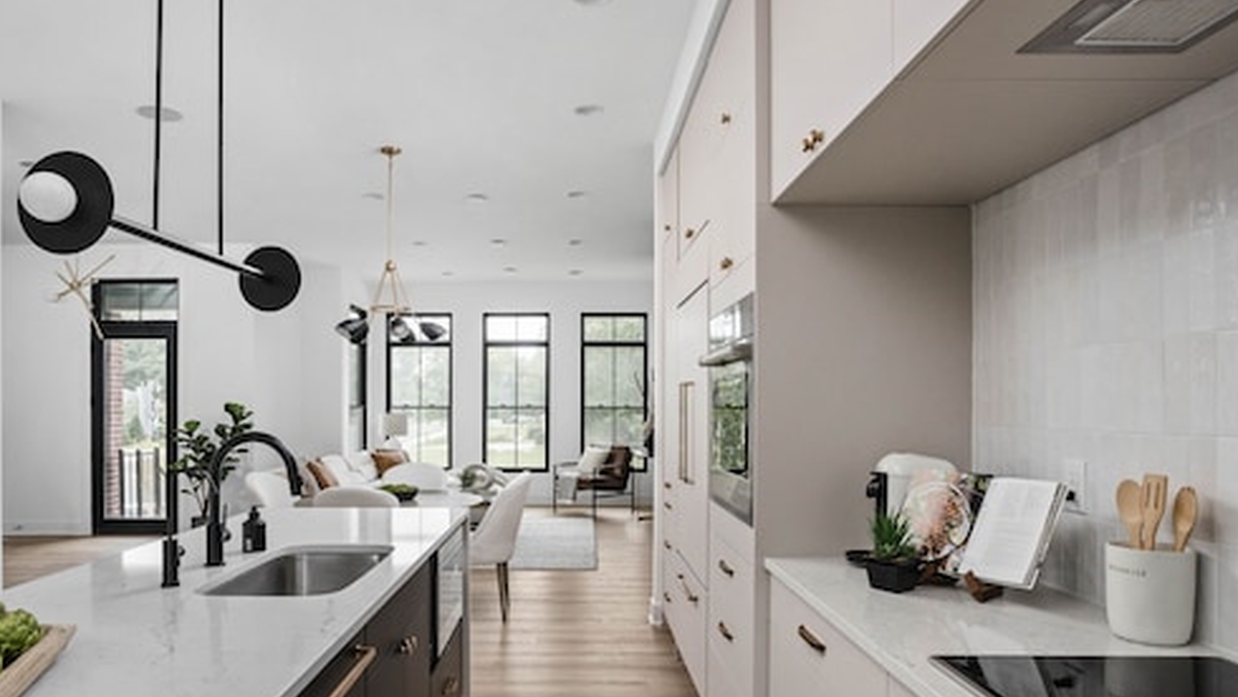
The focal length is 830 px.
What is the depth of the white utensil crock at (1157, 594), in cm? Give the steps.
Opposite edges: (1156, 548), (1156, 646)
Physical size parallel to the image plane ≈ 16.7 cm
Size in the image = 646 − 548 = 98 px
Distance = focal length × physical size ÷ size in the image = 830 × 16.7 ÷ 98 = 141.4 cm
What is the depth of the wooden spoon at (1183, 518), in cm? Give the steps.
Opposite edges: (1185, 485), (1185, 550)
Physical size parallel to the image plane ≈ 11.1 cm
Size in the image = 550 − 485 = 65 px
Distance = focal length × physical size ÷ size in the image = 830 × 11.1 ÷ 65 = 141.7 cm
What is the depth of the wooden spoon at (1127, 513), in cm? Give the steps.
Opposite edges: (1129, 478), (1129, 545)
Physical size parallel to the image plane ≈ 12.1 cm
Size in the image = 545 − 478 = 67 px
Distance = focal length × physical size ÷ size in the image = 830 × 12.1 ÷ 67 = 149.9 cm
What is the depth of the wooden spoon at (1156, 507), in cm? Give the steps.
Opposite edges: (1155, 474), (1152, 549)
Physical size parallel to the image plane ≈ 13.2 cm
Size in the image = √((1155 − 1152)² + (549 − 474)²) = 75 px
Distance = focal length × physical size ÷ size in the image = 830 × 13.2 ÷ 75 = 146.1 cm
